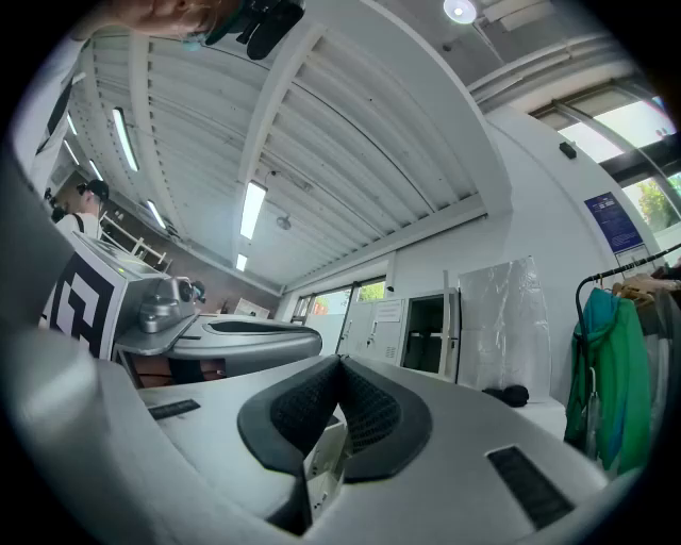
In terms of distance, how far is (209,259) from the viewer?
4007 millimetres

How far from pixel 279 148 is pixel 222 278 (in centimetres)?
442.6

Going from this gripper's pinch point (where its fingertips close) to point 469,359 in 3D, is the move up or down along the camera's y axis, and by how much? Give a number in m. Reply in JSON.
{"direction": "down", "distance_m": 0.367}

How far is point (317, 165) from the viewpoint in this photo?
1.404m

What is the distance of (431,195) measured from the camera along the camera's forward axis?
1363 mm

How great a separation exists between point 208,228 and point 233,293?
2.134 meters

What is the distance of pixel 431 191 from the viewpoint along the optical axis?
132.5cm

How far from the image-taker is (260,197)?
1457 mm

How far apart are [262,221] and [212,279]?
321.2cm

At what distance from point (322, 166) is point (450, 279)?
5.118ft

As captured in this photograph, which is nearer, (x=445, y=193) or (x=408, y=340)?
(x=408, y=340)

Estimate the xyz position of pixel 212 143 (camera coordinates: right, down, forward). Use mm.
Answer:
(-1464, -1478, 1248)

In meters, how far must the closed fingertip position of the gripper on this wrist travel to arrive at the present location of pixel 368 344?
1.067

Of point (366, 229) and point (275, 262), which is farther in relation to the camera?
point (275, 262)

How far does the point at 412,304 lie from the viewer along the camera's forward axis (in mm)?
959

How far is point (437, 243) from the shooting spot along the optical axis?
4.828ft

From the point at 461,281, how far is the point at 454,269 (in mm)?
491

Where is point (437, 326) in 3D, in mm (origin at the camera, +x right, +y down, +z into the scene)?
(713, 397, 1034)

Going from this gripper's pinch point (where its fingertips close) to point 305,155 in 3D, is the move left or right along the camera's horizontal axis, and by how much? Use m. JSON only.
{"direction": "left", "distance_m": 0.319}

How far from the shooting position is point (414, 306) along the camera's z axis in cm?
97.5

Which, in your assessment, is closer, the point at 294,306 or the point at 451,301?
the point at 451,301

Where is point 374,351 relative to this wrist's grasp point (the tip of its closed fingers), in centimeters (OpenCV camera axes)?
(23.1, 47.4, 87.7)

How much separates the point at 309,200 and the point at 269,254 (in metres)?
2.032

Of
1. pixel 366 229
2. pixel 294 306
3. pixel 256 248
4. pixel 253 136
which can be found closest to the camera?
pixel 253 136

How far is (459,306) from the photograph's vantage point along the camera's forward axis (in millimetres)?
747

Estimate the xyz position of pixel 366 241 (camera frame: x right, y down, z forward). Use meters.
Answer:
(0.379, -0.438, 2.246)

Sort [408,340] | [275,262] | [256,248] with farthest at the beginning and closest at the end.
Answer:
[275,262] > [256,248] > [408,340]
